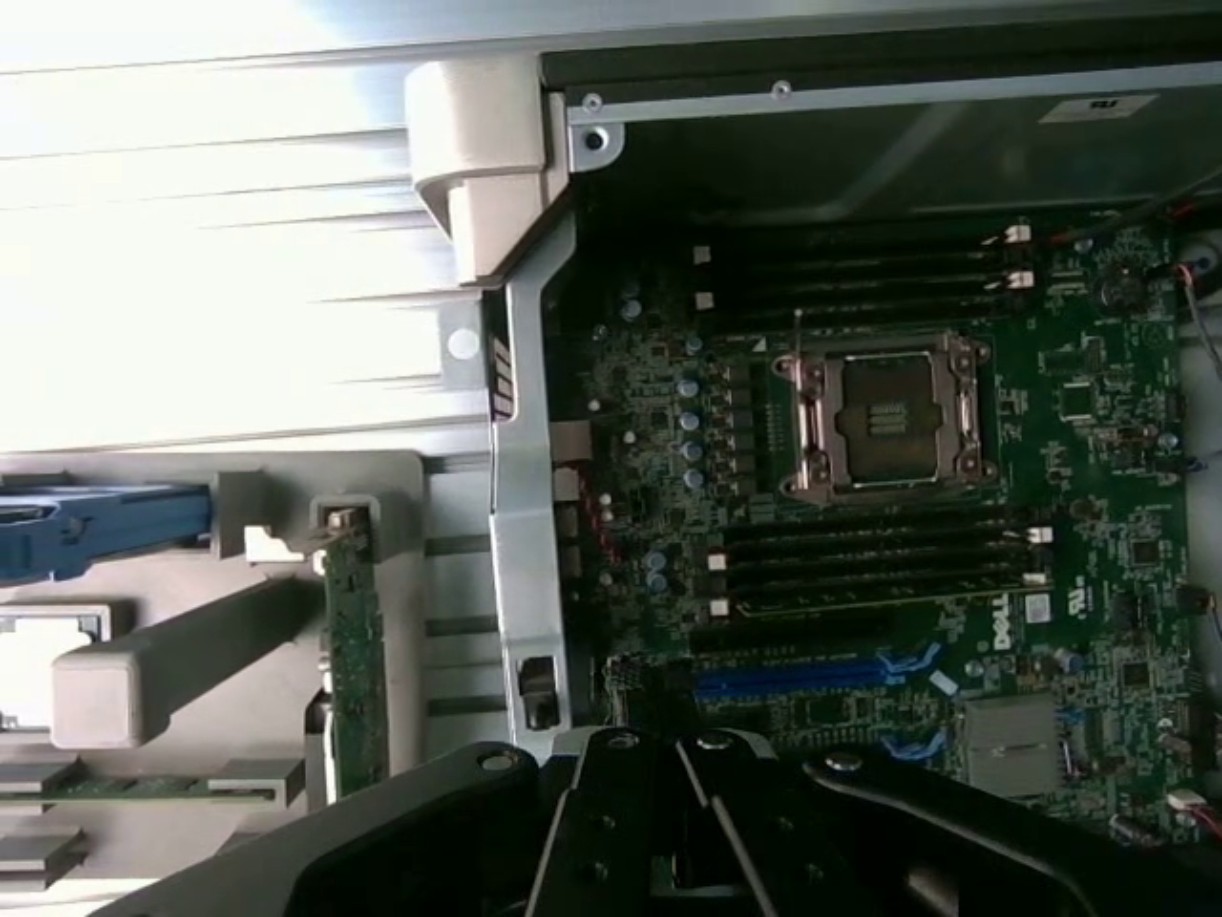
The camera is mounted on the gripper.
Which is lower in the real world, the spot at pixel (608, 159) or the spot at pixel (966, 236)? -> spot at pixel (966, 236)
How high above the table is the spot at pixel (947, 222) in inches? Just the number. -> 0.8
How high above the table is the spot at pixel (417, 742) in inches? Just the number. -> 0.0
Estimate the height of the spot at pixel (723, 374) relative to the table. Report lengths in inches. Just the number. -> 0.7
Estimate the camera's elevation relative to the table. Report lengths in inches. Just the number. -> 14.3
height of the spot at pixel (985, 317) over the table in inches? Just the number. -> 0.6
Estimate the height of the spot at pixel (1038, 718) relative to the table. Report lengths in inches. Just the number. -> 0.6
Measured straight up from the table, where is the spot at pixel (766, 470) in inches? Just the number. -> 0.6
